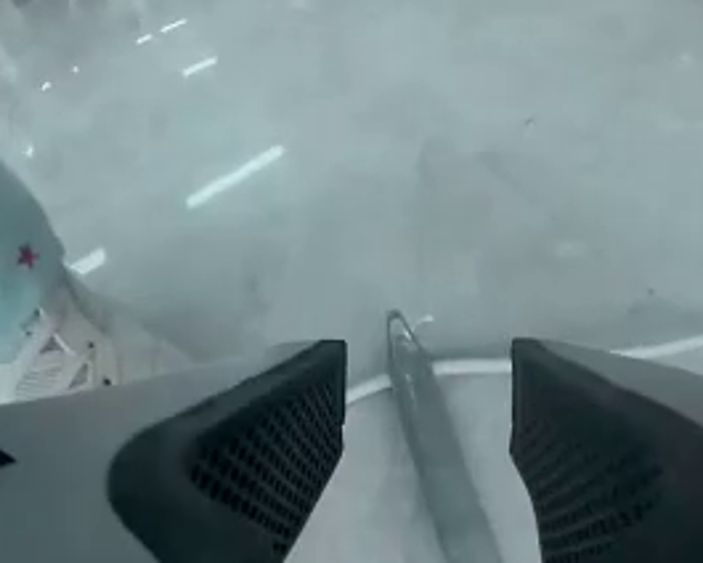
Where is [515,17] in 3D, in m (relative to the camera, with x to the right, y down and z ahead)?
(0.183, -0.290, 0.357)

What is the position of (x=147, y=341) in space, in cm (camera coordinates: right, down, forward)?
(-12.2, 4.0, 24.6)

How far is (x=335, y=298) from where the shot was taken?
236 millimetres

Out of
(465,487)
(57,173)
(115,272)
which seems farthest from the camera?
(57,173)

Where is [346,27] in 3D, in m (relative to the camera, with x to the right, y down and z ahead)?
(-0.016, -0.296, 0.414)

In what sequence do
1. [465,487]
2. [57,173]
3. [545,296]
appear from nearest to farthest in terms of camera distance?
[465,487] → [545,296] → [57,173]

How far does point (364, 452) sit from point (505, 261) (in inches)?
4.86

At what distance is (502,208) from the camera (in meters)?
0.239

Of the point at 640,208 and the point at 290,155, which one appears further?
the point at 290,155

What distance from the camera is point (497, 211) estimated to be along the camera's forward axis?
239mm

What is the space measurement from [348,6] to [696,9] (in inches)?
18.63

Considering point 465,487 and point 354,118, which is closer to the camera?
point 465,487

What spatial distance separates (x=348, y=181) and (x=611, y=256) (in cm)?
17.9

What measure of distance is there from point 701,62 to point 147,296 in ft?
1.713

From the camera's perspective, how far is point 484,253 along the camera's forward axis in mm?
227

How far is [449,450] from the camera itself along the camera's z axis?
184 millimetres

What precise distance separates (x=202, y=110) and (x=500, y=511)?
396mm

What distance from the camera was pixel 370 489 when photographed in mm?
185

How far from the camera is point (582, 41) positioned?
1.023 ft

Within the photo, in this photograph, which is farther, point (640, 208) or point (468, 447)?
point (640, 208)

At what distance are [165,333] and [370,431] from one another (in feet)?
0.440

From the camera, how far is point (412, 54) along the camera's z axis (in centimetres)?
35.4

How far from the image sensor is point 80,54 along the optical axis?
0.563 m
